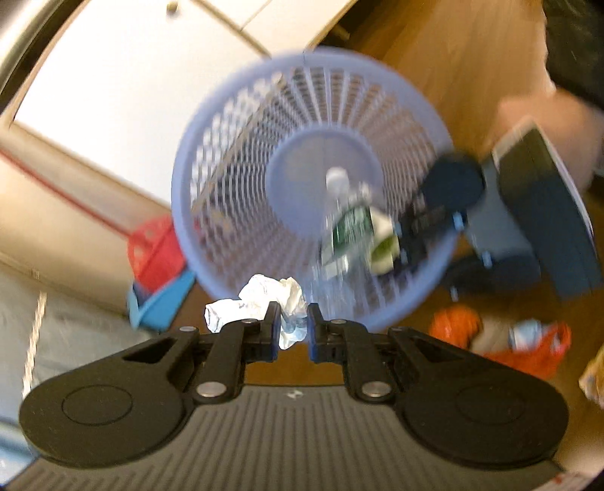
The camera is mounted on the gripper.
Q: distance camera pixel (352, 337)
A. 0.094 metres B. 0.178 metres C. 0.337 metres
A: A
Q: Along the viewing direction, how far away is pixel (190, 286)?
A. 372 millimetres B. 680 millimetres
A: B
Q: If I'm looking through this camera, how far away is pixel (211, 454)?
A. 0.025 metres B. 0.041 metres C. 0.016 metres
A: B
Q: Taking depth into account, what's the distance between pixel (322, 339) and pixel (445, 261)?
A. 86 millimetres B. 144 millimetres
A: B
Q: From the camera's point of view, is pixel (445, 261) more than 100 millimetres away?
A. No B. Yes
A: B
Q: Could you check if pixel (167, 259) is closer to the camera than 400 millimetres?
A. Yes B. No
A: B
